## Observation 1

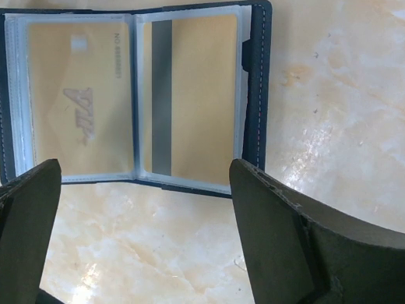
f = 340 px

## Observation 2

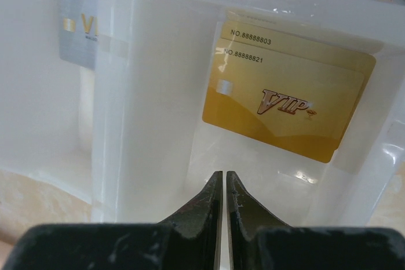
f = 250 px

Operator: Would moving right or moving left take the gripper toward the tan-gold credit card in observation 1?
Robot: Left
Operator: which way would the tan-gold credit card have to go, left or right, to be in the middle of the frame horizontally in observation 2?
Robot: Left
